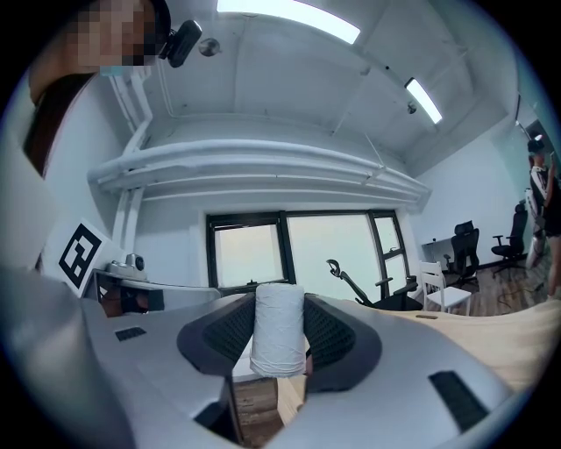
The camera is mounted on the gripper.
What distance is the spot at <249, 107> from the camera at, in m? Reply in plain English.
Measured from the camera, the spot at <249, 107> is 1.435 meters away.
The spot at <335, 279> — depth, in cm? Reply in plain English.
Relative to the camera, the spot at <335, 279> sits at a depth of 168.0 centimeters.
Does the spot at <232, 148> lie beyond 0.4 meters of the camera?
yes
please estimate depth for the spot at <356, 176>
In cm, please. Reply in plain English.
The spot at <356, 176> appears at a camera distance of 145.4 centimeters.
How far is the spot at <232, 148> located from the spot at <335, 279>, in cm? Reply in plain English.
The actual distance between the spot at <232, 148> and the spot at <335, 279> is close to 189.4 centimeters.
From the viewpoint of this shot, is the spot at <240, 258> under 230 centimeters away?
yes
